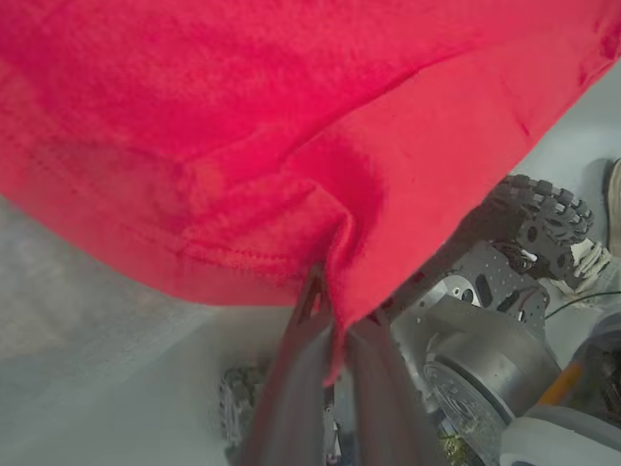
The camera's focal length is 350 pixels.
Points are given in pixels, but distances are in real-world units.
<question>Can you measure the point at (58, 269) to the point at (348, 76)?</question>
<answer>12.0 centimeters</answer>
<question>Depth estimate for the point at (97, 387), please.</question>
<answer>14.8 centimeters</answer>
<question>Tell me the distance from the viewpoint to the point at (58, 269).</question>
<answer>12.3 centimeters</answer>
